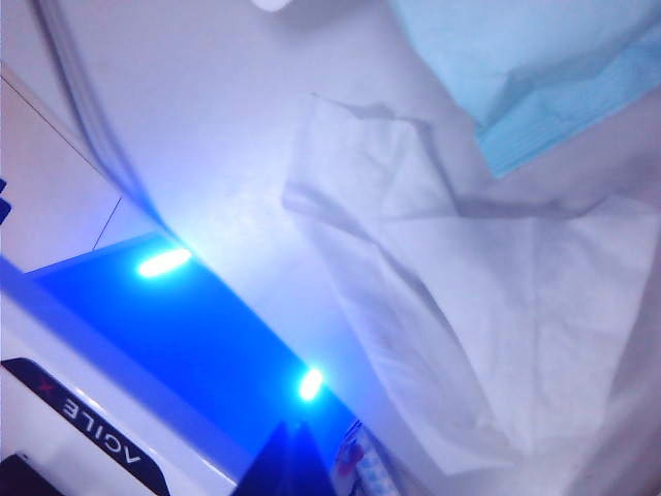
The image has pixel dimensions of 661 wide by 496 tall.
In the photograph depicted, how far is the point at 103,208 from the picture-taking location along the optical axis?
1.559 m

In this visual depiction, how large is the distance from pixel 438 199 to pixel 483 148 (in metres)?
0.040

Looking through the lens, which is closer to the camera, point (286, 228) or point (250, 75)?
point (250, 75)

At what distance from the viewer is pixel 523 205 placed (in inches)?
6.34

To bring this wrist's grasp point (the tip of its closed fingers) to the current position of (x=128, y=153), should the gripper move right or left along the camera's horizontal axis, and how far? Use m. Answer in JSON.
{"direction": "left", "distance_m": 0.086}

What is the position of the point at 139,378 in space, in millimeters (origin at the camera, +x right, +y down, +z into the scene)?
(-128, 86, 307)

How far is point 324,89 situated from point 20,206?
1.915 m

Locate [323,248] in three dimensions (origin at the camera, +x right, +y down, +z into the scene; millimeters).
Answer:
(-5, 1, 197)

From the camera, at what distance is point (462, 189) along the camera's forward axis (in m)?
0.167

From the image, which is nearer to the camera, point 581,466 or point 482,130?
point 482,130

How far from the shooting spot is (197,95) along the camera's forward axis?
0.191m

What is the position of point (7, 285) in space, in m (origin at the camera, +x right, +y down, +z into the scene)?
(-0.218, 0.026, 0.313)

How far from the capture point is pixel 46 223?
168.4 centimetres

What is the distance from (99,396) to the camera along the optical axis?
29.8cm

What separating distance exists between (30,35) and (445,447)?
256mm

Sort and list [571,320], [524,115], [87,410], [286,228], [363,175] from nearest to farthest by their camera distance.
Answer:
1. [524,115]
2. [571,320]
3. [363,175]
4. [286,228]
5. [87,410]

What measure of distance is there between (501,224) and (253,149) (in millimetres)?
101

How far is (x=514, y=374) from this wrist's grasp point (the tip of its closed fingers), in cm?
9.5

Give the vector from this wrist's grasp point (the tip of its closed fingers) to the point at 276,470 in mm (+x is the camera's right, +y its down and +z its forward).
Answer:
(-1, 1, -16)

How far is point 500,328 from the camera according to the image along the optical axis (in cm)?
16.2

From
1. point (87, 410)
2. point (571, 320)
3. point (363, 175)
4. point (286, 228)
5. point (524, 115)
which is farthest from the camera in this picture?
point (87, 410)

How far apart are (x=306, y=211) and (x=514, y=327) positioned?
0.297 ft

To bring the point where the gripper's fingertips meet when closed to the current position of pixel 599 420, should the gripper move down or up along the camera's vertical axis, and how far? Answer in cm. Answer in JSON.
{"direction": "down", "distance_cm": 2.0}

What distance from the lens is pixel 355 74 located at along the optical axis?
0.164m

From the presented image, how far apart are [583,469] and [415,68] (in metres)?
0.170

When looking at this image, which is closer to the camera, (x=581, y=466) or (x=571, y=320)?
(x=571, y=320)

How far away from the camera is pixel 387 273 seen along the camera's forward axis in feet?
0.625
